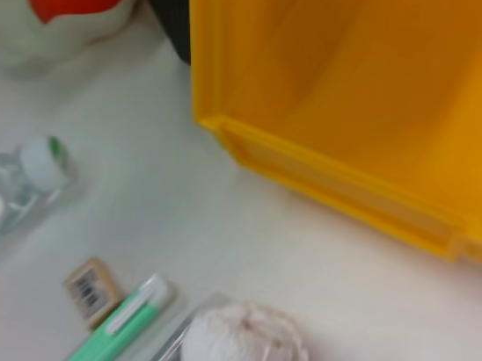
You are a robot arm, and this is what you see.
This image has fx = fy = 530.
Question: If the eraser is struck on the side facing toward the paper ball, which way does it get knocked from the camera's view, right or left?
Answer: left

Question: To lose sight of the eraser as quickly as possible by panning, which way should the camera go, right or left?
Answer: right

